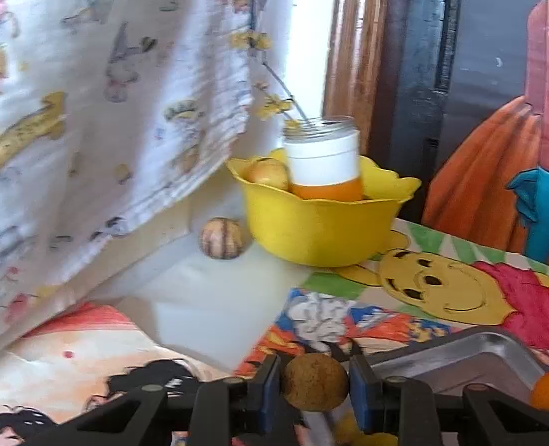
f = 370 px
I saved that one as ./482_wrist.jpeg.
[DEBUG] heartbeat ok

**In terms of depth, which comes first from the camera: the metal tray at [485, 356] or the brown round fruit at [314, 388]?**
The brown round fruit is nearer the lens.

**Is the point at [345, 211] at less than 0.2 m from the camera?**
No.

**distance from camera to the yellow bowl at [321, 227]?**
The depth is 0.366 m.

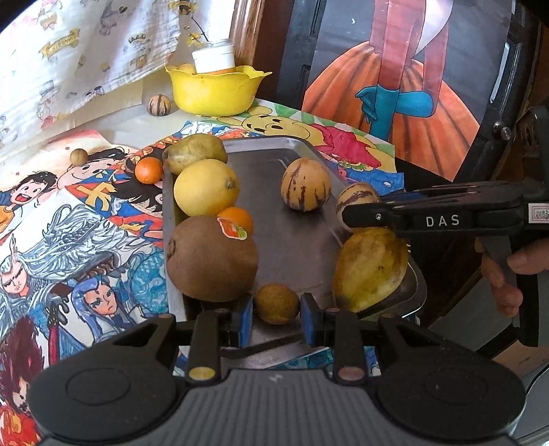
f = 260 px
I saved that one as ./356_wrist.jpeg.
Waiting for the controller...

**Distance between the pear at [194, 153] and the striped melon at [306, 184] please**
Looks like 0.118 m.

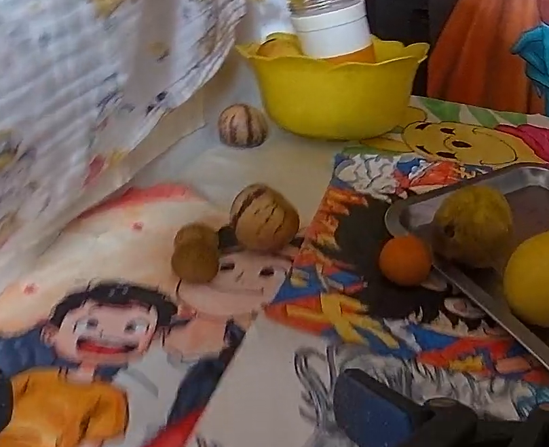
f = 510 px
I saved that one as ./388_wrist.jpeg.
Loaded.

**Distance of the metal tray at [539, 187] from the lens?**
Approximately 0.418 m.

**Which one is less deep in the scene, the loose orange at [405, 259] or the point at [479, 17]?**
The loose orange at [405, 259].

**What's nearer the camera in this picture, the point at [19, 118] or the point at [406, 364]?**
The point at [19, 118] sits closer.

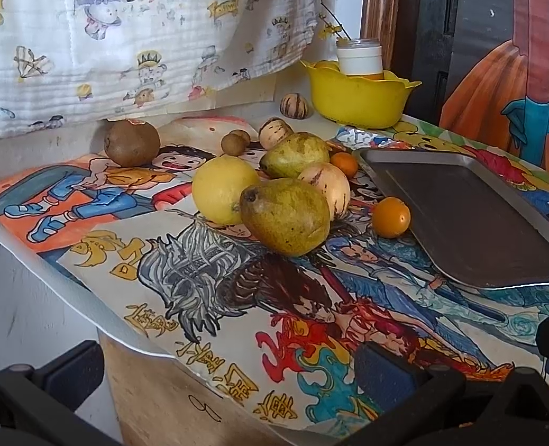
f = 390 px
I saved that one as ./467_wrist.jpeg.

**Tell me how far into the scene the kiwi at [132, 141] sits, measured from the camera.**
About 0.386 m from the camera.

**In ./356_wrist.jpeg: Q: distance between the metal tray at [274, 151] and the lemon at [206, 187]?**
0.182 m

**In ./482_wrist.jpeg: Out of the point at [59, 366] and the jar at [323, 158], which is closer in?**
It's the point at [59, 366].

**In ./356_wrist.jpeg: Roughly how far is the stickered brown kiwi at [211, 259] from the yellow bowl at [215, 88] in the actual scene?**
Close to 0.383 m.

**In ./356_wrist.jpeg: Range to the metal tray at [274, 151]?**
I'd estimate 0.349 m.

